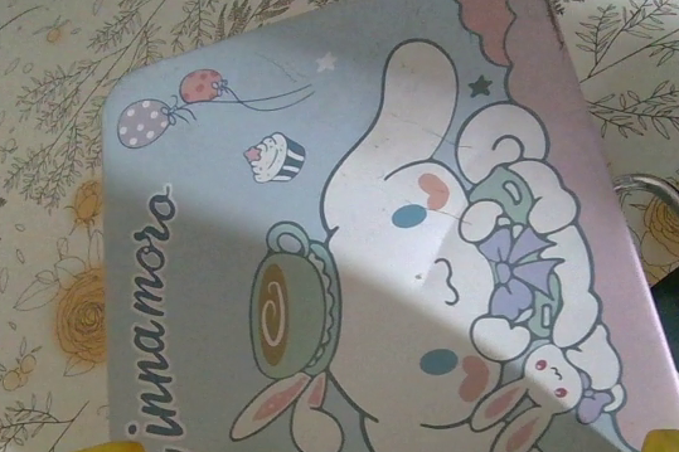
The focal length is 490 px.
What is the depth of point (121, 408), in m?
0.127
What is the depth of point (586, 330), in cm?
11.2
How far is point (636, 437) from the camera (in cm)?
10.4
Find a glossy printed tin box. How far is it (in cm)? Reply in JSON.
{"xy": [392, 369], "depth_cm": 12.0}
